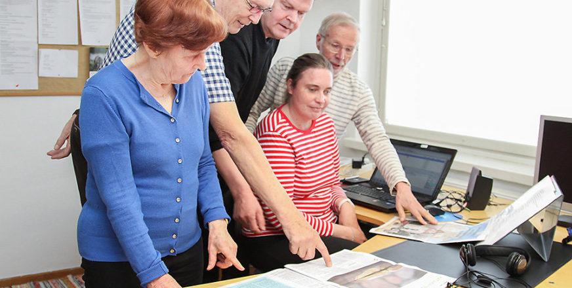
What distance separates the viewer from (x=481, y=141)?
276cm

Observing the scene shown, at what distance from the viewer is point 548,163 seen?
6.25 ft

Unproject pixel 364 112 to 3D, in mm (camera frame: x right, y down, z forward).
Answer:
(379, -154, 2312)

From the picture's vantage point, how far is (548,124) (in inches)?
74.8

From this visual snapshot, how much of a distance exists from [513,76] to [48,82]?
2665 millimetres

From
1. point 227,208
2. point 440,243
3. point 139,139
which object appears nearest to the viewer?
point 139,139

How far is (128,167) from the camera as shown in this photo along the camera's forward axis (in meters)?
1.10

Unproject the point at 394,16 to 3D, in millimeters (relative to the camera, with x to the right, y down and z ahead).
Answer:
(728, -860, 3211)

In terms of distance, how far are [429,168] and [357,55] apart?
4.26 feet

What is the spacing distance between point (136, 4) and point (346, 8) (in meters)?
2.39

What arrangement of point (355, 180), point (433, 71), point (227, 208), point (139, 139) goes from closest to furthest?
1. point (139, 139)
2. point (227, 208)
3. point (355, 180)
4. point (433, 71)

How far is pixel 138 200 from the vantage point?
3.73 feet

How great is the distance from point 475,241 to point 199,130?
0.95 m

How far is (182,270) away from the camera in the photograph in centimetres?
132

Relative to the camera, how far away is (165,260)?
4.18 feet

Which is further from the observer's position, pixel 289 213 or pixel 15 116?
pixel 15 116

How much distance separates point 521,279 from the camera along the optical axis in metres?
1.32

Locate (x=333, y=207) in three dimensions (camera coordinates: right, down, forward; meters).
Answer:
(0.20, 0.27, 2.03)

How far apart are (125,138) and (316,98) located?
100 centimetres

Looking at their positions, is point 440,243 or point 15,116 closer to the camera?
point 440,243

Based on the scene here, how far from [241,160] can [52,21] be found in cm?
201

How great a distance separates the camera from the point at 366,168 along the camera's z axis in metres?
2.75

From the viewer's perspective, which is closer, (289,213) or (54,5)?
(289,213)
